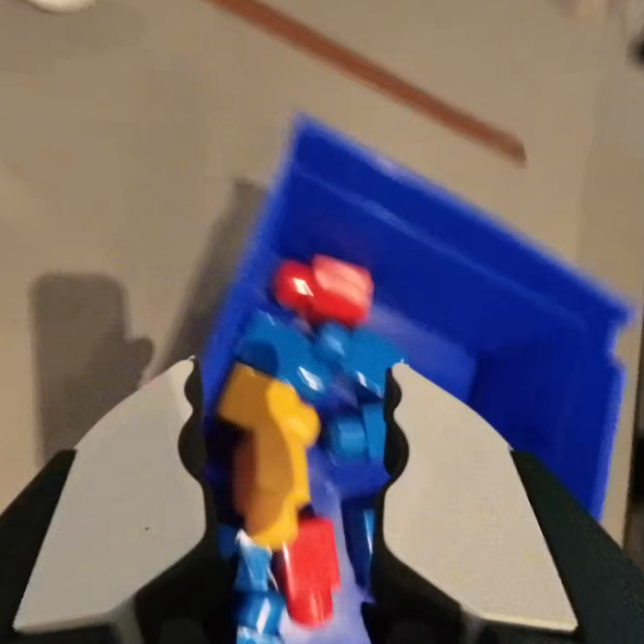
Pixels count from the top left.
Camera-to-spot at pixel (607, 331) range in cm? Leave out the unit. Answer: 27
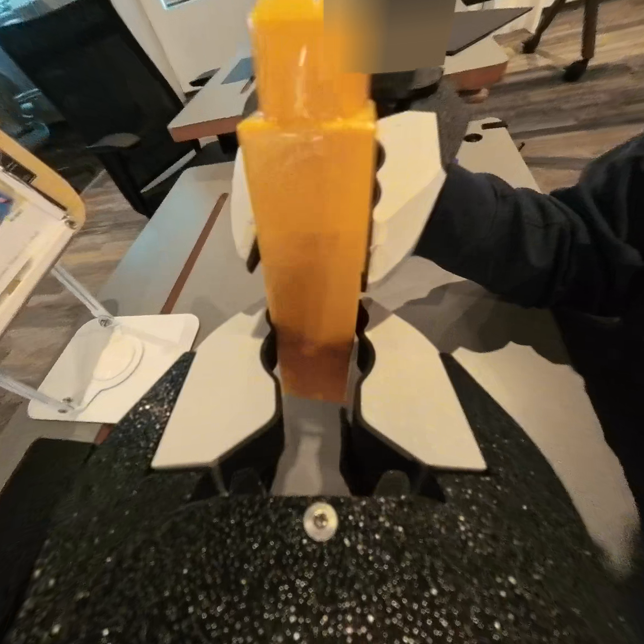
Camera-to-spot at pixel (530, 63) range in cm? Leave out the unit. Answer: 231
